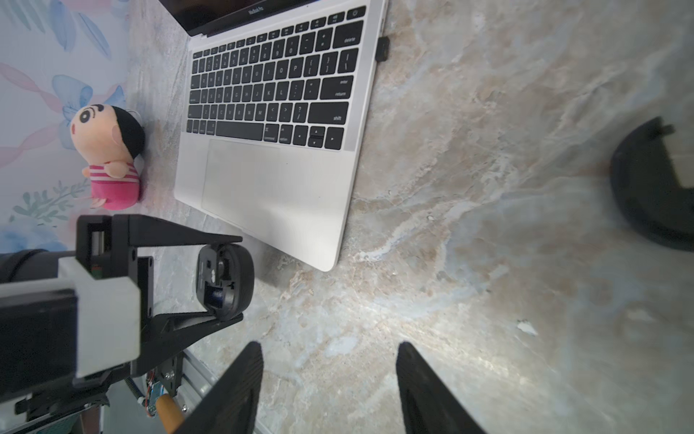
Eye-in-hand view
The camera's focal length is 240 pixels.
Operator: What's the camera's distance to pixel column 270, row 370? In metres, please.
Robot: 0.259 m
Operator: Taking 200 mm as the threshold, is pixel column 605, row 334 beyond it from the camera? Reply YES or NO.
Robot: NO
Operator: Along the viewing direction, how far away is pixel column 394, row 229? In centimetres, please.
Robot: 18.2 cm
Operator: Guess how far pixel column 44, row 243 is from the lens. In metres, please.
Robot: 0.519 m
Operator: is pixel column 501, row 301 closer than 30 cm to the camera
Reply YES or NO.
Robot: YES
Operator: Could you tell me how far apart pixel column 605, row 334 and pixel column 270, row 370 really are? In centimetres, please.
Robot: 26.3 cm
